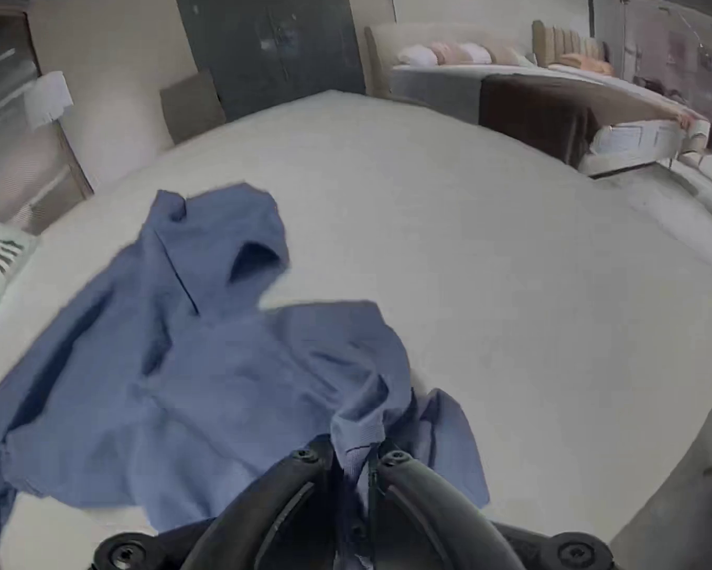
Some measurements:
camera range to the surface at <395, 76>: 2.24 m
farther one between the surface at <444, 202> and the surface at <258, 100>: the surface at <258, 100>
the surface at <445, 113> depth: 1.84 m
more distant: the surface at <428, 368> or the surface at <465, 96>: the surface at <465, 96>
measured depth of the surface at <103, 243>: 0.45 m
